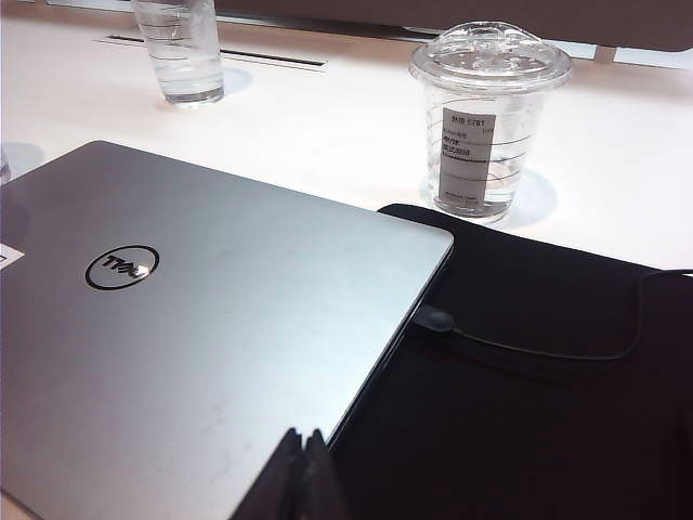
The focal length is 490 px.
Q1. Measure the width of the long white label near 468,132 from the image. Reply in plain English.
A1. It measures about 3.0 centimeters.

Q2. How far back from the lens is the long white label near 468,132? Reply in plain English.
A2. Maybe 29.9 centimeters.

